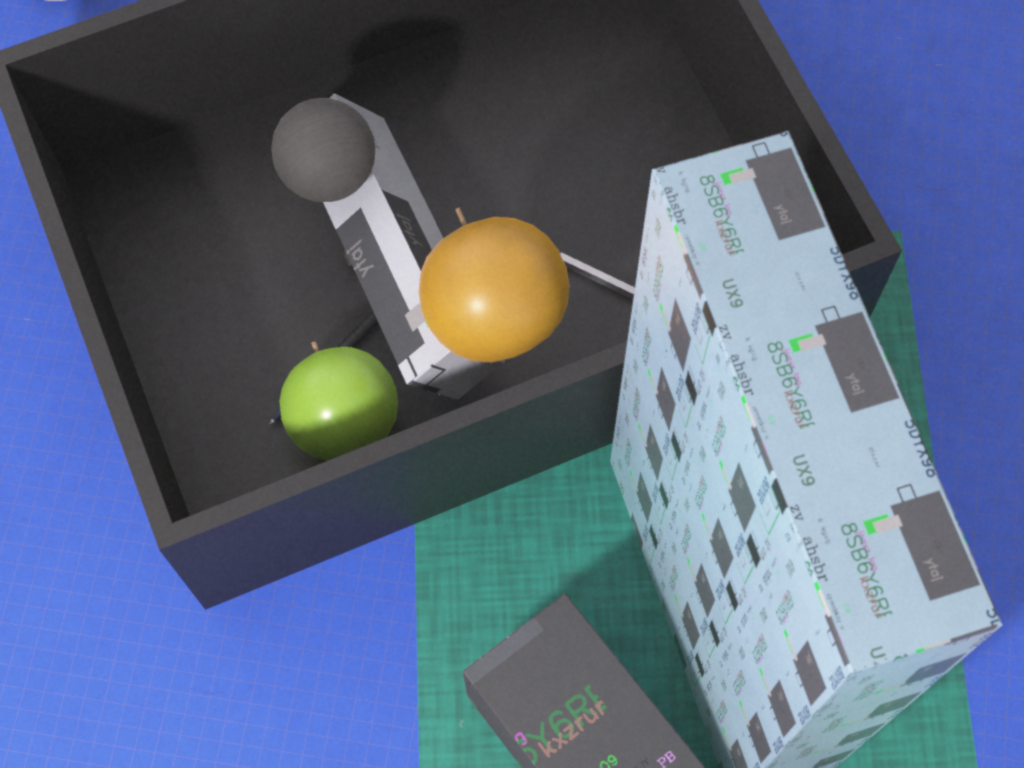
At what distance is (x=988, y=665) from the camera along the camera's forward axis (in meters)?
0.875

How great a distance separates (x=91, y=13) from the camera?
103.3cm

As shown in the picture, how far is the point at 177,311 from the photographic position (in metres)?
0.952

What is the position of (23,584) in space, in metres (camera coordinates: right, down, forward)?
(-0.269, 0.110, 0.896)

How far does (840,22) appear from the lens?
1025 millimetres

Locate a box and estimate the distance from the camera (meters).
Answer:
[781,472], 0.562 meters

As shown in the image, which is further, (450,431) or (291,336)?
(291,336)

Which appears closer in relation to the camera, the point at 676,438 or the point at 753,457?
the point at 753,457

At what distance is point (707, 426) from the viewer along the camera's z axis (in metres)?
0.642

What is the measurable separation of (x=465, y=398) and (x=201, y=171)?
0.219 meters

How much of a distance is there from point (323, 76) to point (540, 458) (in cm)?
29.1

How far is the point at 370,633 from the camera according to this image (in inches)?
34.82

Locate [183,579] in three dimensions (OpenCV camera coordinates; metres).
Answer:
(-0.167, 0.100, 0.830)

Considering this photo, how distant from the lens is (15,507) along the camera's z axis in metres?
0.913

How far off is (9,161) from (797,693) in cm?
61.2

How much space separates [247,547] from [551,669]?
16.6 centimetres

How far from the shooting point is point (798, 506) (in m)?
0.557

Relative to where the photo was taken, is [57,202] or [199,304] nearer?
[57,202]
